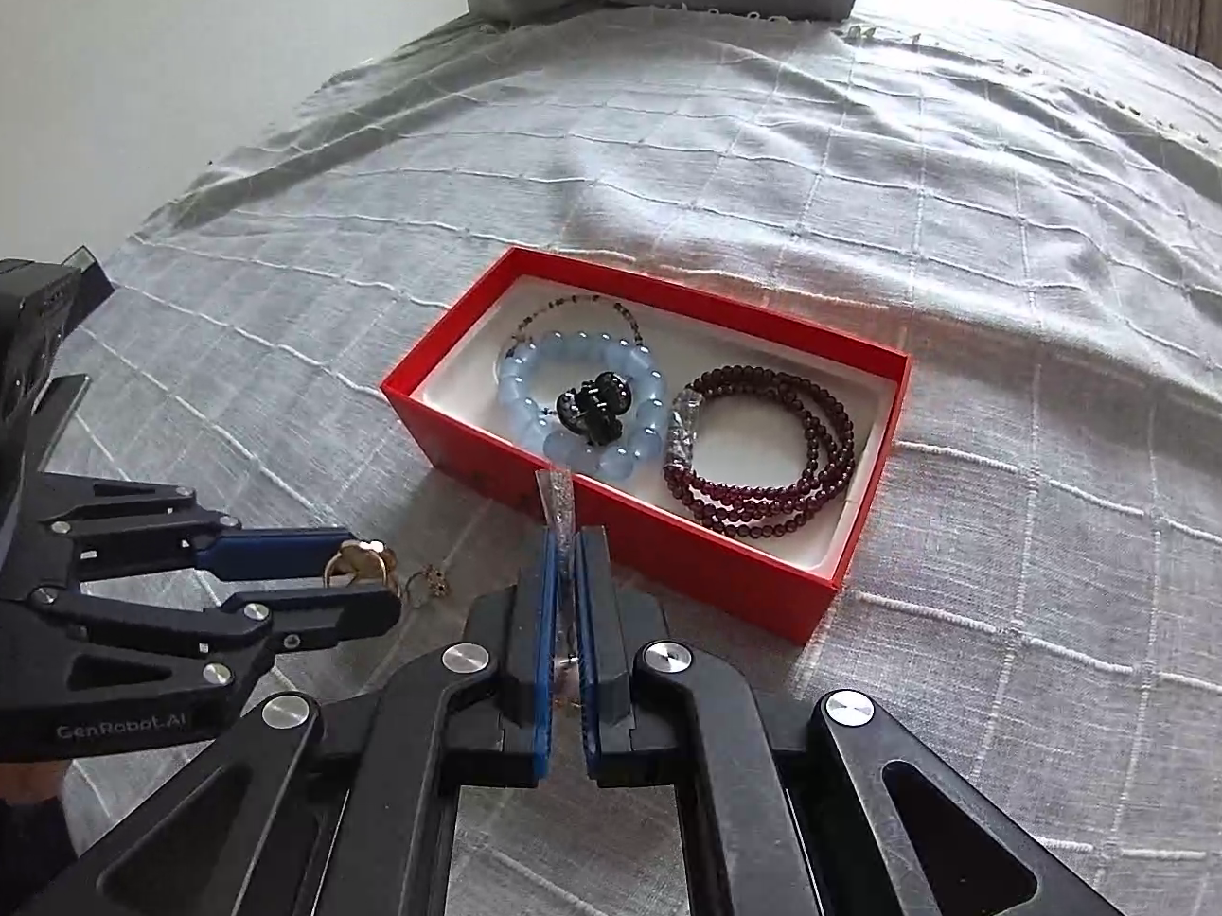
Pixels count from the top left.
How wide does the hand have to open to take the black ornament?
Around 2.4 centimetres across.
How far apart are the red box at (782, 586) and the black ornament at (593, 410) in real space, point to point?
Best guess: 8.5 centimetres.
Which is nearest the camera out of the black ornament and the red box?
The red box.
